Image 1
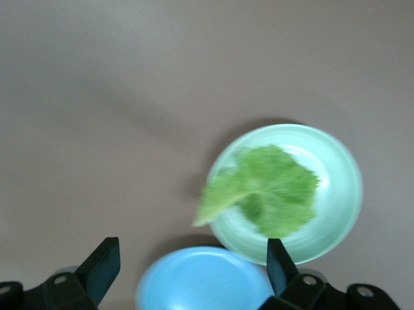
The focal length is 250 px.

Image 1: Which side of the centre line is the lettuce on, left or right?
right

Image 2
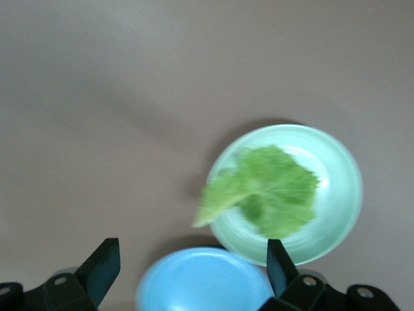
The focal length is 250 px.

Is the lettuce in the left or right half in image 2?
right

